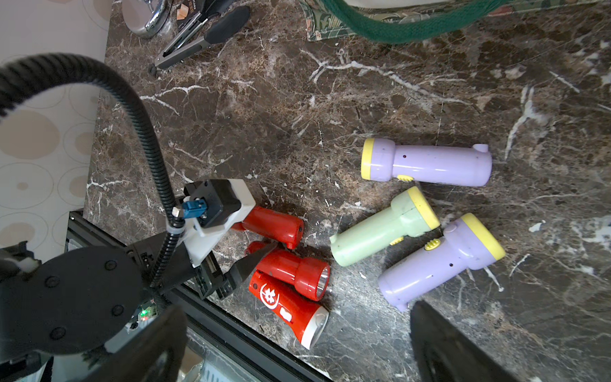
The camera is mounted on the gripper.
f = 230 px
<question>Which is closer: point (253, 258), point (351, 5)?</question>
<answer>point (351, 5)</answer>
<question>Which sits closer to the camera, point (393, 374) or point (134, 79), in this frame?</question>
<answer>point (393, 374)</answer>
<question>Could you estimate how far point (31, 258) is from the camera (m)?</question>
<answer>0.14</answer>
